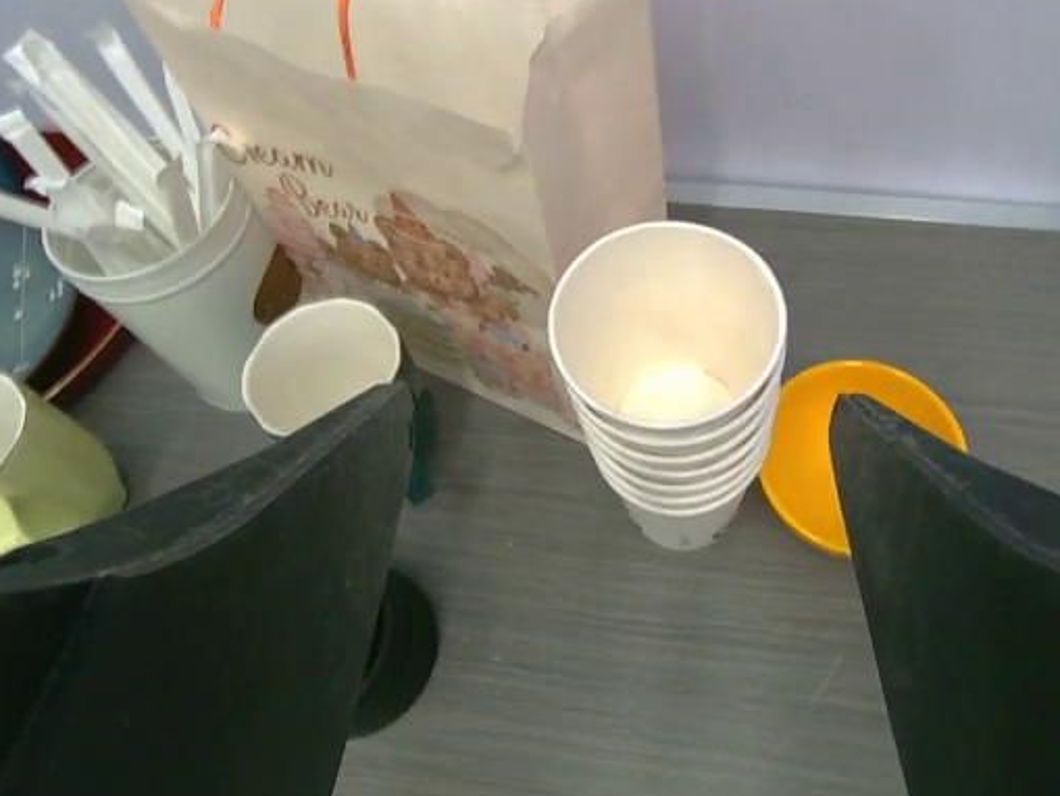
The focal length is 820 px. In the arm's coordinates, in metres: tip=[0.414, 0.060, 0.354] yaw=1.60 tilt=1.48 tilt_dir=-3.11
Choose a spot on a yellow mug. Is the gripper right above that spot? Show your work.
Yellow mug: at (38, 476)
Where the gripper would land: (672, 706)
Offset right in the image: about -0.333 m
Offset up in the image: about 0.100 m
Image right, in the arm's axes = (cos(yaw), sin(yaw)) = (cos(1.60), sin(1.60)) = (-0.029, 1.000)
Image up, in the arm's axes = (-sin(yaw), cos(yaw)) = (-1.000, -0.029)
Move = offset right * image right + offset up * image up = -0.333 * (-0.029, 1.000) + 0.100 * (-1.000, -0.029) = (-0.090, -0.336) m
New position = tip + move = (0.414, 0.060) + (-0.090, -0.336) = (0.324, -0.276) m
Length of the move = sqrt((-0.090)^2 + (-0.336)^2) = 0.348 m
Lined up (within 0.02 m)? 0.348 >= 0.02, so no
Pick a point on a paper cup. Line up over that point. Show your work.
Paper cup: at (186, 305)
Where the gripper would land: (672, 706)
Offset right in the image: about -0.259 m
Offset up in the image: about 0.184 m
Image right, in the arm's axes = (cos(yaw), sin(yaw)) = (cos(1.60), sin(1.60)) = (-0.029, 1.000)
Image up, in the arm's axes = (-sin(yaw), cos(yaw)) = (-1.000, -0.029)
Move = offset right * image right + offset up * image up = -0.259 * (-0.029, 1.000) + 0.184 * (-1.000, -0.029) = (-0.176, -0.264) m
New position = tip + move = (0.414, 0.060) + (-0.176, -0.264) = (0.238, -0.204) m
Length of the move = sqrt((-0.176)^2 + (-0.264)^2) = 0.317 m
Lined up to begin with (within 0.02 m)? 0.317 >= 0.02, so no
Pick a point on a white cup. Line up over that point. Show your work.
White cup: at (330, 351)
Where the gripper would land: (672, 706)
Offset right in the image: about -0.190 m
Offset up in the image: about 0.176 m
Image right, in the arm's axes = (cos(yaw), sin(yaw)) = (cos(1.60), sin(1.60)) = (-0.029, 1.000)
Image up, in the arm's axes = (-sin(yaw), cos(yaw)) = (-1.000, -0.029)
Move = offset right * image right + offset up * image up = -0.190 * (-0.029, 1.000) + 0.176 * (-1.000, -0.029) = (-0.170, -0.195) m
New position = tip + move = (0.414, 0.060) + (-0.170, -0.195) = (0.244, -0.135) m
Length of the move = sqrt((-0.170)^2 + (-0.195)^2) = 0.259 m
Lined up to begin with (within 0.02 m)? 0.259 >= 0.02, so no
